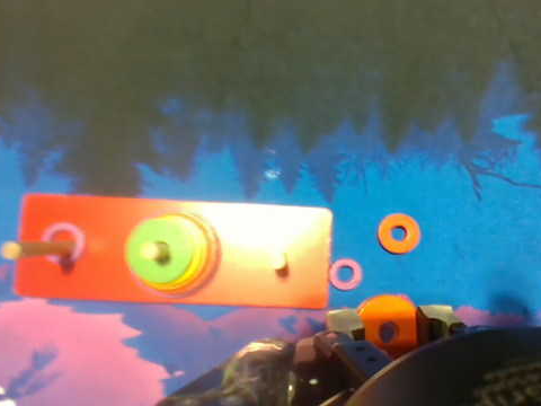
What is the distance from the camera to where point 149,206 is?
30.5cm

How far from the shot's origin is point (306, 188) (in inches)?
12.22

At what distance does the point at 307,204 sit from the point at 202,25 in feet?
0.423

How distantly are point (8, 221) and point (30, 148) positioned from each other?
4.5cm

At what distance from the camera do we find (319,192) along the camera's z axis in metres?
0.310

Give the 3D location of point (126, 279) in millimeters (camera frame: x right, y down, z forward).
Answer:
(-83, 44, 300)

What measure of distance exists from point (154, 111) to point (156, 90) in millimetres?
13

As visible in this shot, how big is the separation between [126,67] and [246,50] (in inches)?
2.91

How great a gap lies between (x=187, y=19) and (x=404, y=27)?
0.135 meters

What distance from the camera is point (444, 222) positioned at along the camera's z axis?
1.004ft

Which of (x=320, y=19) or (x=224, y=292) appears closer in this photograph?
(x=224, y=292)

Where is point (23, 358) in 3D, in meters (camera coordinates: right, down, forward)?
(-0.142, 0.090, 0.304)

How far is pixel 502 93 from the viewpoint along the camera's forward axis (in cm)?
31.3

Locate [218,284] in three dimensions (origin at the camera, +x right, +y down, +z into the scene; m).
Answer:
(-0.030, 0.047, 0.298)

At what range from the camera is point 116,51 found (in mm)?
322

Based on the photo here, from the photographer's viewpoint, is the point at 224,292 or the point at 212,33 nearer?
the point at 224,292

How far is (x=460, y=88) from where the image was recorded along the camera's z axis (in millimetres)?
314

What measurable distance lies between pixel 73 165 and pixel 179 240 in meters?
0.098

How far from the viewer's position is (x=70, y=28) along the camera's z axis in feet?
1.061

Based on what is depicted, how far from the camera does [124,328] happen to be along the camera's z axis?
0.305 m

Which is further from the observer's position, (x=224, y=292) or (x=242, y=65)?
(x=242, y=65)
